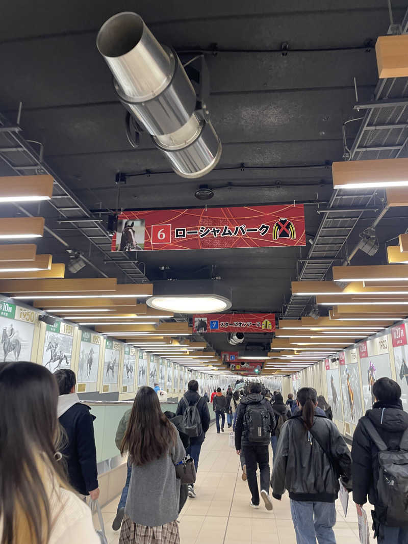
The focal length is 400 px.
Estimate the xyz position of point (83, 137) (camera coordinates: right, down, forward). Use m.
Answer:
(-1.49, -1.67, 4.99)

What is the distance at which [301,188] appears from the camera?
20.2 feet

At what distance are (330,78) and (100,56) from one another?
7.29 feet

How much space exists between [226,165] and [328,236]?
219 centimetres

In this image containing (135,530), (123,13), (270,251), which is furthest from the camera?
(270,251)

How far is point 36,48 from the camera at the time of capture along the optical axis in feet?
11.9

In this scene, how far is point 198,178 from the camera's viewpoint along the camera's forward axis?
6016 mm

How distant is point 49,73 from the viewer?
3.89 m

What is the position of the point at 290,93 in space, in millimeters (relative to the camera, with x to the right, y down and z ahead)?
(903, -1865, 4188)

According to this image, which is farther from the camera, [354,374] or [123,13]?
[354,374]

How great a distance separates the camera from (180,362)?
92.9 ft

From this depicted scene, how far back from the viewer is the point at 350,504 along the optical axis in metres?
5.81

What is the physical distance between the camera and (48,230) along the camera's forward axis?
22.3 feet

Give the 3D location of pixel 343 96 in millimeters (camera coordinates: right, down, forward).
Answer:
(1471, -1843, 4211)

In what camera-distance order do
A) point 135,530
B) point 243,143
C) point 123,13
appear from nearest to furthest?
point 123,13 → point 135,530 → point 243,143

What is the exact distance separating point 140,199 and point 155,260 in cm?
286

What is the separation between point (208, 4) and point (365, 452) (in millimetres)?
3585

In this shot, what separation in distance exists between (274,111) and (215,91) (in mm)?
744

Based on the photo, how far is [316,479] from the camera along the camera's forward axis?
3.13 metres

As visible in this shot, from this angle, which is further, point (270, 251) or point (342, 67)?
point (270, 251)

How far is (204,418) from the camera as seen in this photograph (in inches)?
235

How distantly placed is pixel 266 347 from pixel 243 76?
71.1 ft

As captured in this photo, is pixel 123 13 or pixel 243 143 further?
pixel 243 143
